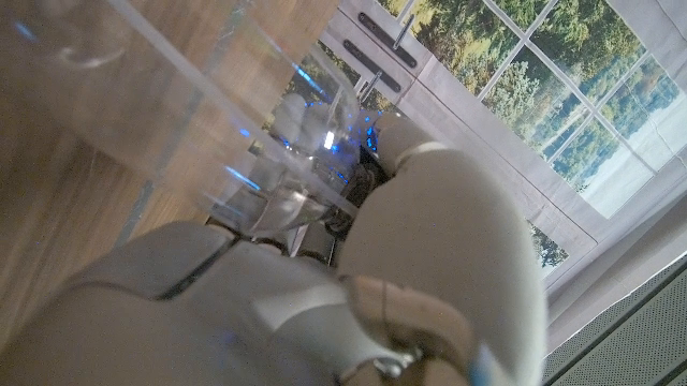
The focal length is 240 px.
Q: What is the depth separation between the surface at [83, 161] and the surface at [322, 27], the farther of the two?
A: 9.9 in.
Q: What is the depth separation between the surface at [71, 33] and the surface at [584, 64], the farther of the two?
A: 13.7 in.
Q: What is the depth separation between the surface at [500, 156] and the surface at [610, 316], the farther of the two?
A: 21.8 in.
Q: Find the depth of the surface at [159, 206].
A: 10.2 in.
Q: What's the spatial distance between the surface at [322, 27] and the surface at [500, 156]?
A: 15.8 in.
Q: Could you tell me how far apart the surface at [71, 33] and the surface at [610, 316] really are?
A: 64.5 in.
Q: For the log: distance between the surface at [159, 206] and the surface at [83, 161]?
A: 5.4 in.
